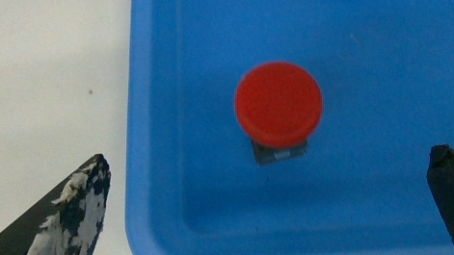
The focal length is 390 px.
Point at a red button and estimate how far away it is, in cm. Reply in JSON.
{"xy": [278, 103], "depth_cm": 16.8}
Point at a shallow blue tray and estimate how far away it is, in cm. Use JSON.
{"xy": [153, 31], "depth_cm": 23.8}
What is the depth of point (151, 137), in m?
0.215
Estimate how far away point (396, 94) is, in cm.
23.9
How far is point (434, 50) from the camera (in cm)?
24.6
